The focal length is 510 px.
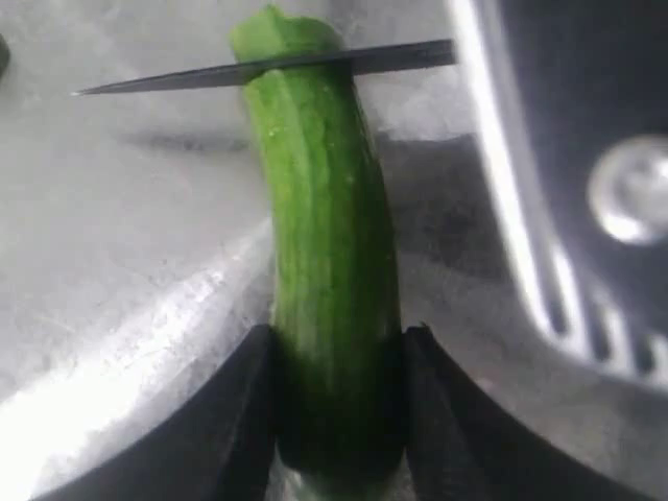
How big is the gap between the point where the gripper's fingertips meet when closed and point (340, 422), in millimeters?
23

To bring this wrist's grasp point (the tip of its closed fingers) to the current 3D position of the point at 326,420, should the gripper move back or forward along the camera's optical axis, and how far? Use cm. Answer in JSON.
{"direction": "back", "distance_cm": 2.2}

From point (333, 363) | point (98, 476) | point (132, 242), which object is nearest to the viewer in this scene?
point (98, 476)

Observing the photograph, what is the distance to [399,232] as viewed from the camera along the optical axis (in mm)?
138

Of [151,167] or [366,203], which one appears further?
[151,167]

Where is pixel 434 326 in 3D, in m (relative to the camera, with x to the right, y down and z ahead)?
(0.026, 0.025, 0.132)

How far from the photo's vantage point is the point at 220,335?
124 millimetres

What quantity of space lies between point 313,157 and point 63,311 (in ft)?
0.231

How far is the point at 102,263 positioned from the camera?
125 mm

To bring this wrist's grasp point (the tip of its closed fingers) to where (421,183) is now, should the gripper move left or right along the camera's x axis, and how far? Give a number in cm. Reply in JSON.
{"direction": "right", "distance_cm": 2.3}

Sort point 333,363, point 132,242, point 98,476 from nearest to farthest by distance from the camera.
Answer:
point 98,476, point 333,363, point 132,242

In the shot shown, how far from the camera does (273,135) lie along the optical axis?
10.8cm

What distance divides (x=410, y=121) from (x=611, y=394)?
0.089 meters

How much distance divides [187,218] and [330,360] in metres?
0.056

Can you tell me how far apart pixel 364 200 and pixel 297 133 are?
20mm

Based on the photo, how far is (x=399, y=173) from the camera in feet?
0.465

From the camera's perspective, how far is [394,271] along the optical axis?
0.109 metres

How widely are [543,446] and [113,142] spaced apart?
0.117 meters

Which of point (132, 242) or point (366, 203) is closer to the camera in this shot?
point (366, 203)

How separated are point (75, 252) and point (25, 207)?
0.052 feet

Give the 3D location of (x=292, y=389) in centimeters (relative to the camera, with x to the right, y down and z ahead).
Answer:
(-0.8, 3.2, 10.2)

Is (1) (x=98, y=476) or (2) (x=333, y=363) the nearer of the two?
(1) (x=98, y=476)

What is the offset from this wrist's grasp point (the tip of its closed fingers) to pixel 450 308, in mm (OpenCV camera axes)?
(29, -11, 14)

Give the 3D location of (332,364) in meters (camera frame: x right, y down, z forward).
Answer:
(0.000, 0.026, 0.098)

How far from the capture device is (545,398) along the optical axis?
131 mm

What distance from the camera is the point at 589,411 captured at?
132mm

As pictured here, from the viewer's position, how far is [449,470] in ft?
0.242
